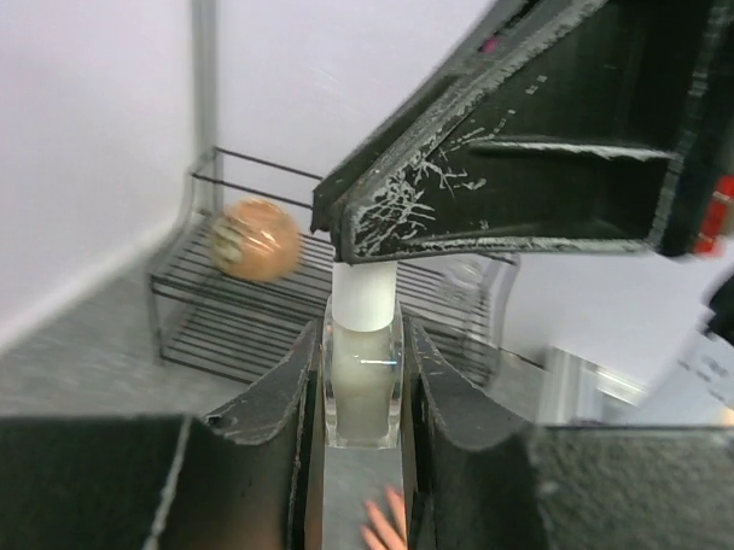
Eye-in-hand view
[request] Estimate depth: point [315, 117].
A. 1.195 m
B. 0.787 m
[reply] B
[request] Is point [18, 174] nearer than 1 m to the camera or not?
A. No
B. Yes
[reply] B
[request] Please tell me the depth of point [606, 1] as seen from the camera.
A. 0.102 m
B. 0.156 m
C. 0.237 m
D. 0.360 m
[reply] A
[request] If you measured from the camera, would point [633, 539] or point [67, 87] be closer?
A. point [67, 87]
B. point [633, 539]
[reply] B
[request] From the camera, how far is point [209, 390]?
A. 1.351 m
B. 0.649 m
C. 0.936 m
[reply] B
